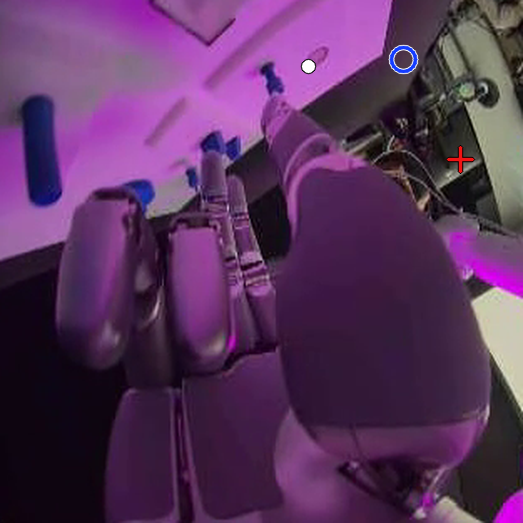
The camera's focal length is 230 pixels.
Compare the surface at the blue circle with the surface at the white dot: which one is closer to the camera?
the surface at the white dot
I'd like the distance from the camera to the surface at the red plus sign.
about 95.3 centimeters
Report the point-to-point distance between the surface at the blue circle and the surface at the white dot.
about 21.7 centimeters
